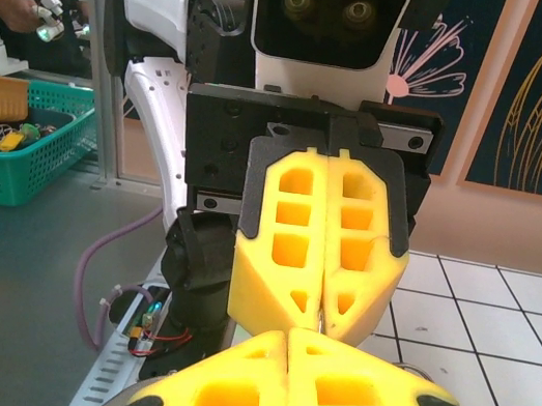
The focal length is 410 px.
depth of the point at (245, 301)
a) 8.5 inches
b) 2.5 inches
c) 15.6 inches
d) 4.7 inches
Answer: d)
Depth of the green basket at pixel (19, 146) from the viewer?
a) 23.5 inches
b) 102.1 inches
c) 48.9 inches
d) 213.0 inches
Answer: a)
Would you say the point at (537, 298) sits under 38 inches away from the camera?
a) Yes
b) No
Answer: a)
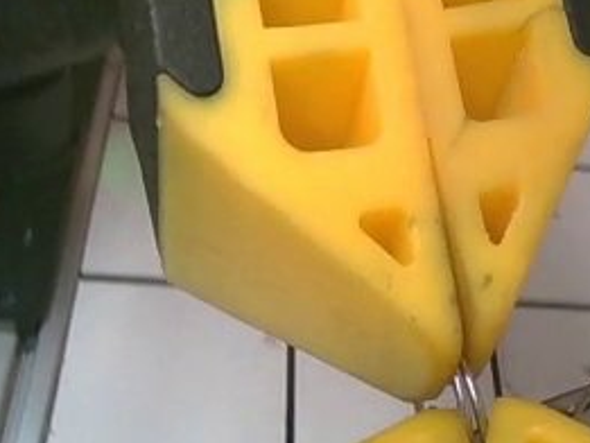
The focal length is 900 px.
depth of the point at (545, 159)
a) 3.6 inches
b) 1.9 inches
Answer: a)
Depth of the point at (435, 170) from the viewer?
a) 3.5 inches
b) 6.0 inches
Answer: a)
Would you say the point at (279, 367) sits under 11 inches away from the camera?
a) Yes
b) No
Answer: b)
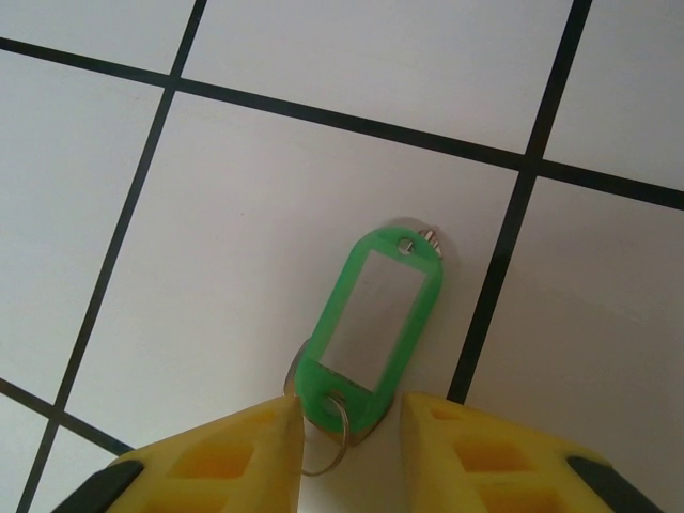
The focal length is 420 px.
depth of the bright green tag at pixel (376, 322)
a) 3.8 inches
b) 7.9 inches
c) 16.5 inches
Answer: a)
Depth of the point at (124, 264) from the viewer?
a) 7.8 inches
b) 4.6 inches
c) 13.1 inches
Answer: b)
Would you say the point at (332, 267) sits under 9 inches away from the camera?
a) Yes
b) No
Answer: a)
